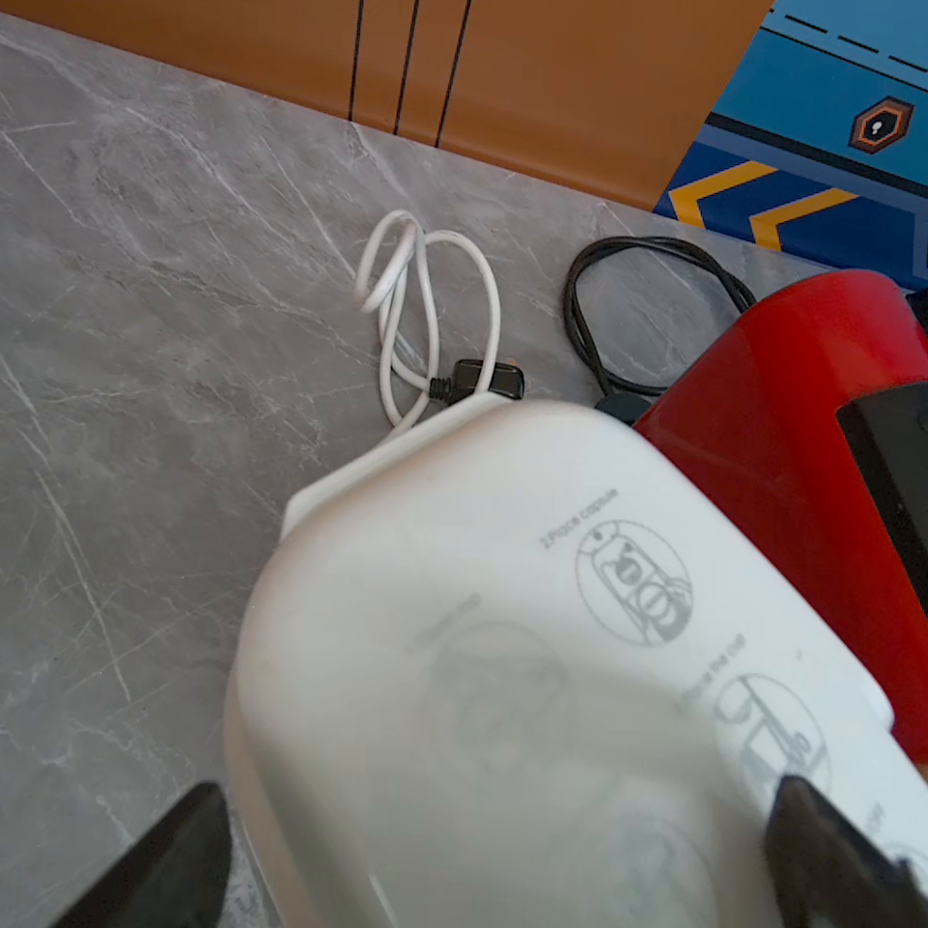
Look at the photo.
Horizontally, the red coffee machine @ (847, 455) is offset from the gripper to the right.
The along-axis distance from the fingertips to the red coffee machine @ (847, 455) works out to 14 centimetres.
